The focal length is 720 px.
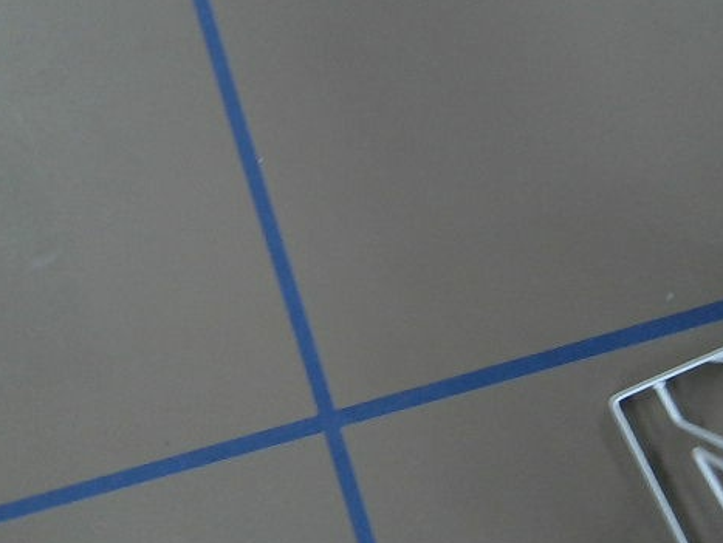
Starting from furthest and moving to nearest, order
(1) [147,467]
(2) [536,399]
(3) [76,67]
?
(3) [76,67] → (1) [147,467] → (2) [536,399]

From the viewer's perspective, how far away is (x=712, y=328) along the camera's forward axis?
38.6 cm

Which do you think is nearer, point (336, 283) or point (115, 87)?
point (336, 283)

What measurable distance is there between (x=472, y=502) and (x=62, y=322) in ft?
0.874

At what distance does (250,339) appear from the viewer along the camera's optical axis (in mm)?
421

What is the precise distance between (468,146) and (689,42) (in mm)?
133

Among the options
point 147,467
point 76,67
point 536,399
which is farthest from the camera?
point 76,67

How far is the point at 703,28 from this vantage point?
1.317 ft

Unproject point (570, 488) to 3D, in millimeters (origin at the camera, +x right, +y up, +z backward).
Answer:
(113, -117, -388)

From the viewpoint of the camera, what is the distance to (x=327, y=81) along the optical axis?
42.9 centimetres

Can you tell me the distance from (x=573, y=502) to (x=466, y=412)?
0.241ft

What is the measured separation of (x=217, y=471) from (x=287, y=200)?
164mm

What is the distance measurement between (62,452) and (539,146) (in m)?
0.335

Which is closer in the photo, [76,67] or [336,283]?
[336,283]

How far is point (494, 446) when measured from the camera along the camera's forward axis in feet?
1.298

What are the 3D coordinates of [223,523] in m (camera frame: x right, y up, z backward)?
(-0.080, -0.146, -0.413)

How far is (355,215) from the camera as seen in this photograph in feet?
1.375

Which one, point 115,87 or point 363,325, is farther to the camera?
point 115,87

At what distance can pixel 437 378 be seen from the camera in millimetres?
404

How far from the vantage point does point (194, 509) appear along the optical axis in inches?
16.39

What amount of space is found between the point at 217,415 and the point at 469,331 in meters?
0.155

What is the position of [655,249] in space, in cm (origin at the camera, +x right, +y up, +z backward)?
(16.0, 1.2, -39.4)

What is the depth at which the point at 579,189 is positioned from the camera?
0.403 m
